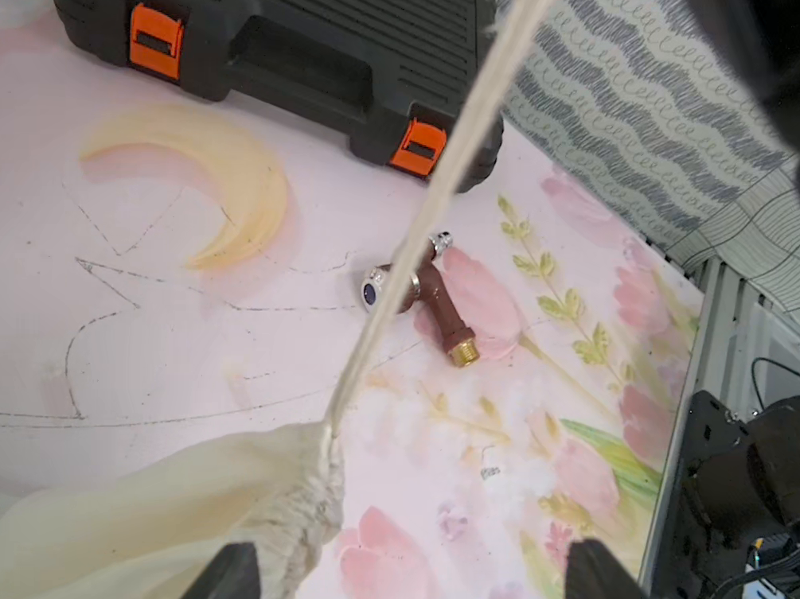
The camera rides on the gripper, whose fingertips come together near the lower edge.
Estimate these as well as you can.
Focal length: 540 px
Estimate the left/right move needed to align the gripper with the black case located at (366,56). Reply in plain English.
=> Just about 39 millimetres left.
Is the black case located at (366,56) higher or lower than the gripper's aim point in the wrist camera, and by what distance? Reply in plain English.
=> Shift 31 millimetres up to line up.
How far must you still advance to be level with the black case located at (366,56)? Reply in plain English.
=> Something like 432 millimetres.
